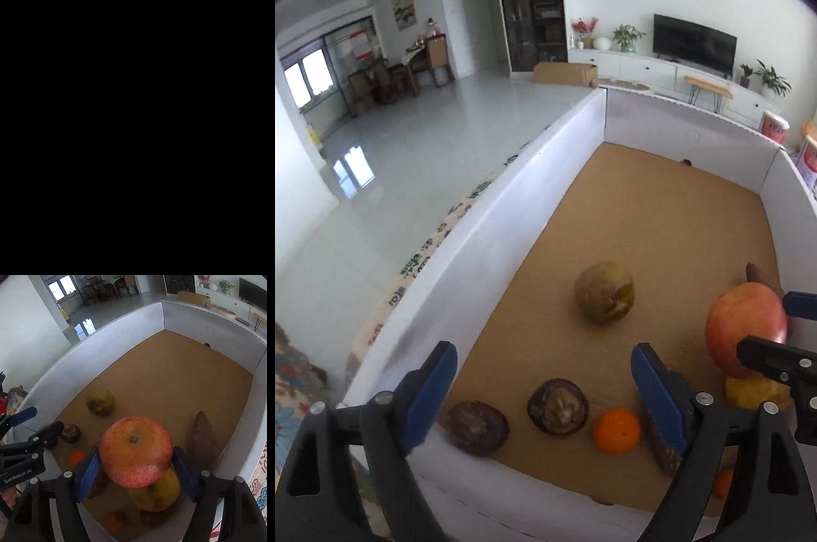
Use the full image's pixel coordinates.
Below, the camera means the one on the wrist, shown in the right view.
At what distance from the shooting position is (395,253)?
104.1 cm

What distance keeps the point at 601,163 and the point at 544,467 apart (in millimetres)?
361

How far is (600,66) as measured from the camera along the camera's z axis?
81.65 inches

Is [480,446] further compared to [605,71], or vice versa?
[605,71]

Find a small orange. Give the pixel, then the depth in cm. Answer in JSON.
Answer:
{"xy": [616, 429], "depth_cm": 13.8}

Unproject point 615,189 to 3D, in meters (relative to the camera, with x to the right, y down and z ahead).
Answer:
(0.088, -0.104, 0.306)

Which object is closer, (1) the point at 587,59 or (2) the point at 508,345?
(2) the point at 508,345

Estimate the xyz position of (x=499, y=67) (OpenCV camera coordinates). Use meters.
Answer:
(-0.763, -3.407, 3.244)

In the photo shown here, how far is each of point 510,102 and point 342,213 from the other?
5.687ft

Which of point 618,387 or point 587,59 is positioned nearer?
point 618,387

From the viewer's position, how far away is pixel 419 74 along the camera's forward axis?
9.075 ft

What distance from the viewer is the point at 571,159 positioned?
0.275 m

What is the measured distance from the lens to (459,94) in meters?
2.433

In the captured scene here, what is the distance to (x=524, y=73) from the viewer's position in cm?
249.2

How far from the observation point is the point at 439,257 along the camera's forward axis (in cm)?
13.5

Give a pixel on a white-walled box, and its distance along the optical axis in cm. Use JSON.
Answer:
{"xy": [504, 216], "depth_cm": 17.8}

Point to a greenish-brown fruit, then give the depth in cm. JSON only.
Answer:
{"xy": [604, 298], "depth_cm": 18.1}

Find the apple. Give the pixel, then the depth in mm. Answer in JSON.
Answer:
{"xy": [745, 325], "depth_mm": 115}

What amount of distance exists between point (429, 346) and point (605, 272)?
5.14 inches

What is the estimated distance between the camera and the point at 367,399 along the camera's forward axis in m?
0.089

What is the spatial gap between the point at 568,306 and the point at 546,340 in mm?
37
